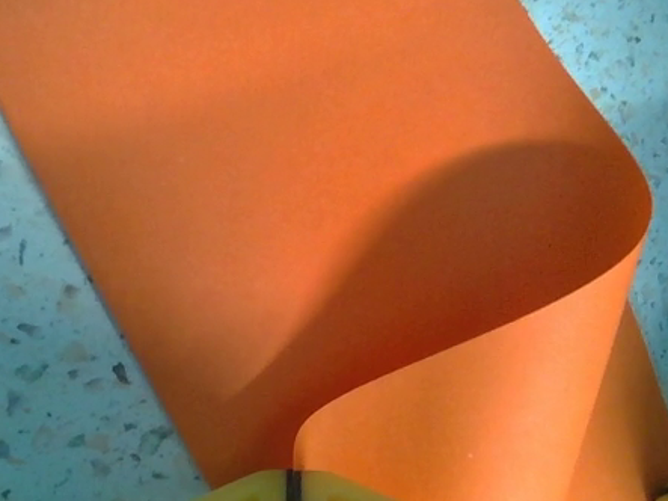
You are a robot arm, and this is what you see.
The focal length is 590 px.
**Is pixel (569, 237) less than 0.078m from the camera?**
no

**Is pixel (115, 249) less than 0.04m from the camera?**
no

**Is pixel (602, 382) less than 0.17m from the camera?**
yes

**Is pixel (223, 24) less than 0.074m from the camera?**
no

